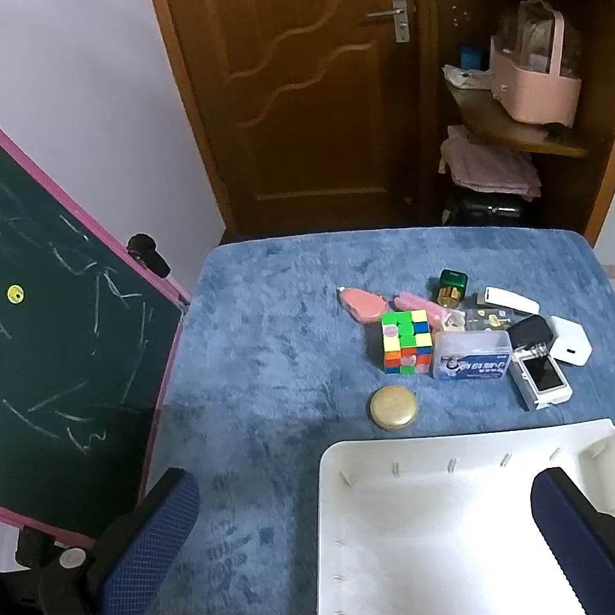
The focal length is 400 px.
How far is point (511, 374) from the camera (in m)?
0.465
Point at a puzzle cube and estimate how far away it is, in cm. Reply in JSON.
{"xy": [404, 329], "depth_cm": 45.3}
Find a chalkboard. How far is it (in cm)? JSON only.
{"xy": [37, 378], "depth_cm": 42.0}
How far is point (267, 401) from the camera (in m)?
0.472
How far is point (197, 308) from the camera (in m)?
0.568
